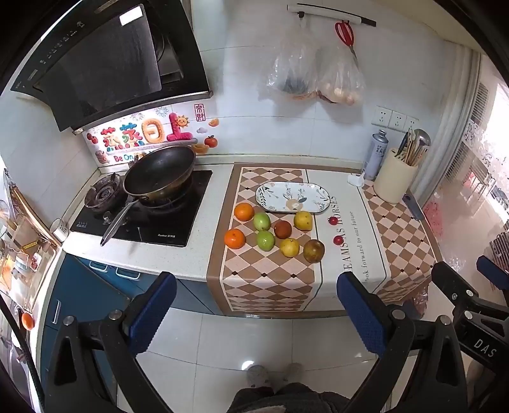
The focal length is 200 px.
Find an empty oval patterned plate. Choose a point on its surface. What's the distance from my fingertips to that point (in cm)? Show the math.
Where the fingertips would meet: pixel (255, 266), depth ≈ 13.1 cm
Empty oval patterned plate: pixel (277, 195), depth ≈ 73.0 cm
Forward = object depth - fingertip depth = 73.0 - 13.1 = 59.9 cm
Right of the fingertips ≈ 8.0 cm
Down from the fingertips ≈ -11.0 cm
Distance = √(forward² + right² + down²) = √(59.9² + 8.0² + (-11.0)²) = 61.4 cm
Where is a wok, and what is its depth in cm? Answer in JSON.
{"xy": [159, 173], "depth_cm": 74.9}
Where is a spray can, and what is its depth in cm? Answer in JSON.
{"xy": [375, 156], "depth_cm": 70.8}
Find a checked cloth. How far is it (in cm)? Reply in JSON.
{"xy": [270, 286], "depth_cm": 53.1}
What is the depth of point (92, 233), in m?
0.630
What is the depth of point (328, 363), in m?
0.898
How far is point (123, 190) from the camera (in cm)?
79.2
